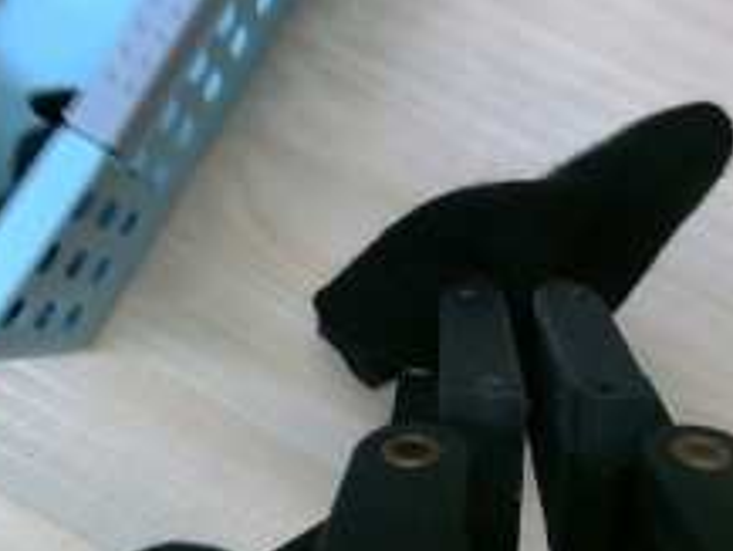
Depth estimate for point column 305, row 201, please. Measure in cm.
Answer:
Somewhere near 23.3cm.
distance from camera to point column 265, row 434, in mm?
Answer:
Somewhere near 226mm.
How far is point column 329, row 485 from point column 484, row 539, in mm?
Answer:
Close to 150mm.
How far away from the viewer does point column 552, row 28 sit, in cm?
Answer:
Point column 552, row 28 sits about 23.1cm away.
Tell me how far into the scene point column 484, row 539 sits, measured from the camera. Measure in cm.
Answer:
The depth is 7.9cm.
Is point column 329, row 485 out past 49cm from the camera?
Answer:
No
